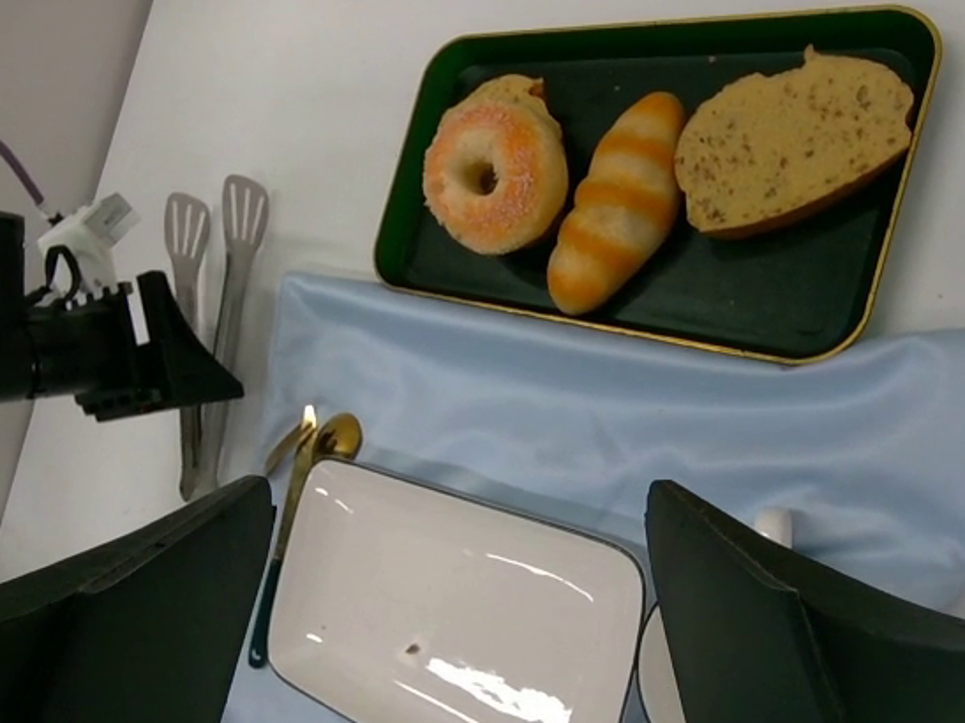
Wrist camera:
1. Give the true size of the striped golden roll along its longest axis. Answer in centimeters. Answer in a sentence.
The overall length of the striped golden roll works out to 12.9 centimetres.
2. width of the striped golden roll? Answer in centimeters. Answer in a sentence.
For the striped golden roll, the width is 5.8 centimetres.
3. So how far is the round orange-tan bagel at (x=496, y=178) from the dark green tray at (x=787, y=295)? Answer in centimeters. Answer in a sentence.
The Euclidean distance from the round orange-tan bagel at (x=496, y=178) to the dark green tray at (x=787, y=295) measures 18.4 centimetres.
